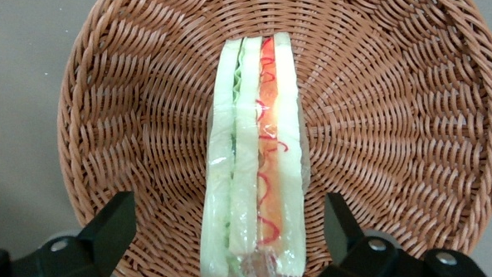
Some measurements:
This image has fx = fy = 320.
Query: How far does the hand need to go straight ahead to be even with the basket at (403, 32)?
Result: The along-axis distance from the fingertips to the basket at (403, 32) works out to 0.082 m.
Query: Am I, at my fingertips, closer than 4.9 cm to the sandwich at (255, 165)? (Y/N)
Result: Y
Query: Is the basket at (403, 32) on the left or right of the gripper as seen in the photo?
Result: With the gripper as reference, the basket at (403, 32) sits to the right.
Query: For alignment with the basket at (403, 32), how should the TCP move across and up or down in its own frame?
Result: To center the basket at (403, 32) on the tool axis, the gripper moves 0.119 m right and 0.085 m up.
